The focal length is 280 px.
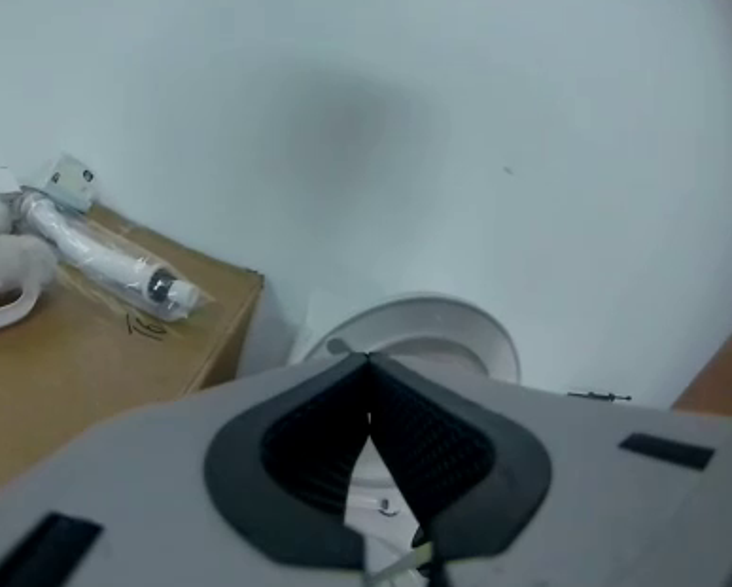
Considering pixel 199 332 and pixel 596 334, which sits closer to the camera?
pixel 199 332

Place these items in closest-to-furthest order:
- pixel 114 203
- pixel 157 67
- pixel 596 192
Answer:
pixel 157 67 < pixel 114 203 < pixel 596 192

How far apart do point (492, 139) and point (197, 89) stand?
58.8 cm

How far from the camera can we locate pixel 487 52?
0.400 meters

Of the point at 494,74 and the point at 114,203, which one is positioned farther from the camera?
the point at 114,203

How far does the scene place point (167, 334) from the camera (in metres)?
0.349

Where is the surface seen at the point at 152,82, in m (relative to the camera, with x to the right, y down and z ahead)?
(-0.424, -0.382, 0.370)

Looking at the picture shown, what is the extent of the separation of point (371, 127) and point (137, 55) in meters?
0.510

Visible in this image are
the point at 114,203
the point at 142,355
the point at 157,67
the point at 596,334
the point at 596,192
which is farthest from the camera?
the point at 596,334

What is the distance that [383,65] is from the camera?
1.326ft

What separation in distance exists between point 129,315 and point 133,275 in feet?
0.187

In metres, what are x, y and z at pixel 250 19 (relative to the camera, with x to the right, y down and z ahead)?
(-0.215, -0.482, 0.341)

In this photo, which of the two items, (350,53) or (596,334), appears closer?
(350,53)

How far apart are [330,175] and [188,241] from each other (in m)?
0.324

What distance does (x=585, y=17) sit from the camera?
1.178ft

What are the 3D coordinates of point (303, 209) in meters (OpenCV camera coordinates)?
(-0.119, -0.156, 0.513)

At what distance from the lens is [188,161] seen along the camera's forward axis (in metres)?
0.451

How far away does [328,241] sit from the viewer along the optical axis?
545mm

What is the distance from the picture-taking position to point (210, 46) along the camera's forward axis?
35.5cm

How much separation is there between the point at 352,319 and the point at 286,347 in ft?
1.130

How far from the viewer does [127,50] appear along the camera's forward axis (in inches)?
12.95

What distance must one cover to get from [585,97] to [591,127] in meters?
0.071

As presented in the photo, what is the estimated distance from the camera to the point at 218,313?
42.5cm
